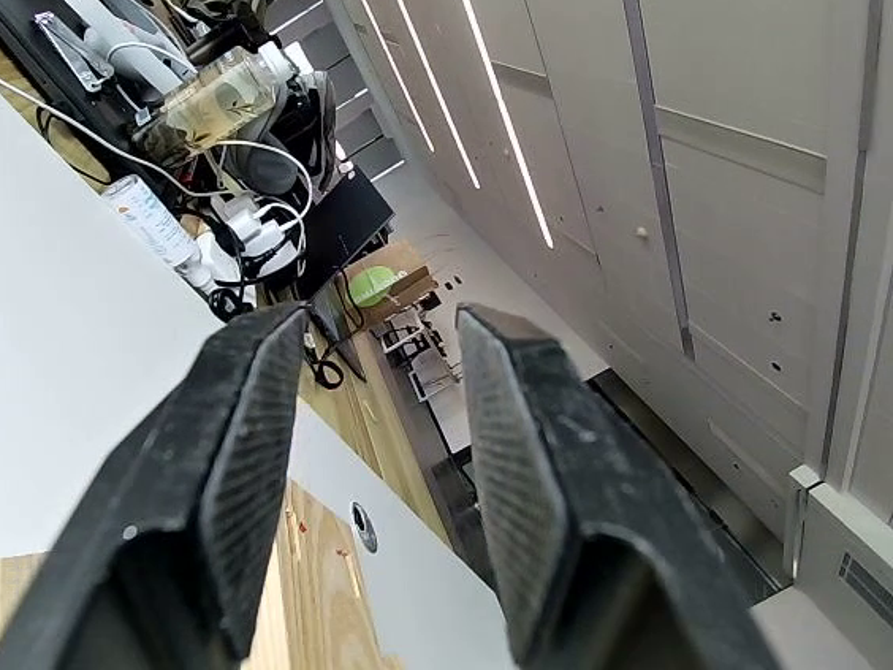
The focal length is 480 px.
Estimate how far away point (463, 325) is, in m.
0.087
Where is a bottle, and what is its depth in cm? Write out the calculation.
Location: (233, 91)
Opposite edges: (146, 151), (284, 55)
Span in the image = sqrt((284 - 146)^2 + (151 - 55)^2) = 168 px
True span: about 17.7 cm
Distance from the camera = focal length * true span / span in the image = 480 * 17.7 / 168 = 50.6 cm
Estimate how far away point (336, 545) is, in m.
0.407
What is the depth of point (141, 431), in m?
0.061
